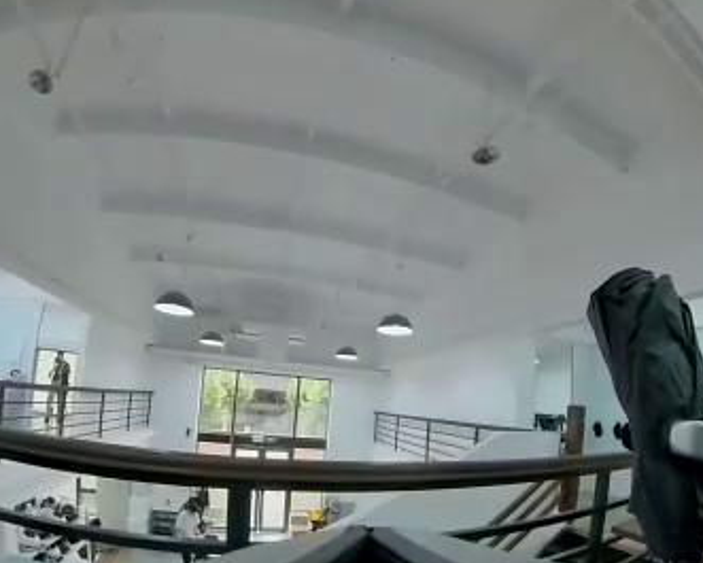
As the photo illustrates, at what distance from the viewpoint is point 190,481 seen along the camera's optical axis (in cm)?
60.2

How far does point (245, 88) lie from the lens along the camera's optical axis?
9.275ft

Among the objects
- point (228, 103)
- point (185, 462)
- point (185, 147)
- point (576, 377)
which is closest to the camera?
point (185, 462)

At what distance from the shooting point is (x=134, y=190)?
3921 millimetres

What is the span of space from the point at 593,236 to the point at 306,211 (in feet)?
11.944

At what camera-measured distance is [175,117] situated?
3114mm

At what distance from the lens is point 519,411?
3.693 meters

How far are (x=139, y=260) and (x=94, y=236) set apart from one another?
1001 mm

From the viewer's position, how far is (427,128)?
123.33 inches

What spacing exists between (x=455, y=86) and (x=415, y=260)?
109.39 inches

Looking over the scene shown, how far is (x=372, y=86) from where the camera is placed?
2773mm

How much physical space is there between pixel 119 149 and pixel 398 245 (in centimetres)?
381.8

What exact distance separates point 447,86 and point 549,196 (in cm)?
193.3

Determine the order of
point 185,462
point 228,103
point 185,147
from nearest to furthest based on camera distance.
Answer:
1. point 185,462
2. point 228,103
3. point 185,147

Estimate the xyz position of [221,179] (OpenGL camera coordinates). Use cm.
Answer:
(-155.7, 129.1, -388.3)

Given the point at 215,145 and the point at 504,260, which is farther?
the point at 504,260

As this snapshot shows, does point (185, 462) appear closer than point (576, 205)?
Yes

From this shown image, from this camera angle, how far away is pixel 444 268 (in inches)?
203.96

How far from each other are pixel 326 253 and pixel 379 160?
1.886 metres

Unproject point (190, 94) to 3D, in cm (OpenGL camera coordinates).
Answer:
(-148.6, 183.5, -283.5)

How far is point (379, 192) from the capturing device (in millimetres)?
4006

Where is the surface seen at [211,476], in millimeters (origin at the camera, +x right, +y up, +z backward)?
(-338, -438, -616)

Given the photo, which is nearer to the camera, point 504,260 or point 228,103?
point 228,103
